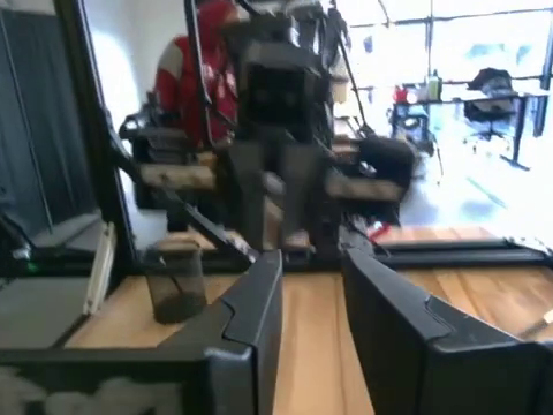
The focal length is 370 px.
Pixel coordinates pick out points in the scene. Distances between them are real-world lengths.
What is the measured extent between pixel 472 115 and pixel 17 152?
4374mm

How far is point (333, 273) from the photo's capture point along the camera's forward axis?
64.6 cm

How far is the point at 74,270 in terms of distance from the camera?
70.4cm

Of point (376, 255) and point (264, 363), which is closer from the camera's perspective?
point (264, 363)

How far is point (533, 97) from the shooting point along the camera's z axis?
3.979m

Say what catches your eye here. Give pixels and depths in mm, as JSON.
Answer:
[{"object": "black cup", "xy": [176, 283], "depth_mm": 537}]

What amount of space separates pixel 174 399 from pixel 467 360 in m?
0.039

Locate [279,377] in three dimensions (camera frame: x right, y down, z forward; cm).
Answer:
(0.3, 19.7, 43.6)

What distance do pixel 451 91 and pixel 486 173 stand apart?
1001 millimetres

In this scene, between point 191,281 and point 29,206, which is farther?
point 29,206

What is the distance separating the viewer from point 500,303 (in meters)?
0.527

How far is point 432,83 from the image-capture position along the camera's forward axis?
3.943m

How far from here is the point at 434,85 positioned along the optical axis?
12.943ft

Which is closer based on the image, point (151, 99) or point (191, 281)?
point (191, 281)

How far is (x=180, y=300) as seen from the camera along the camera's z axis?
0.546m

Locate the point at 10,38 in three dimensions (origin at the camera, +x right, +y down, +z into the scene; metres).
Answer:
(-1.902, -1.210, 2.694)

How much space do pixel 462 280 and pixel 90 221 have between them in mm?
3373

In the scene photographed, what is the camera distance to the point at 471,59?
4051 mm
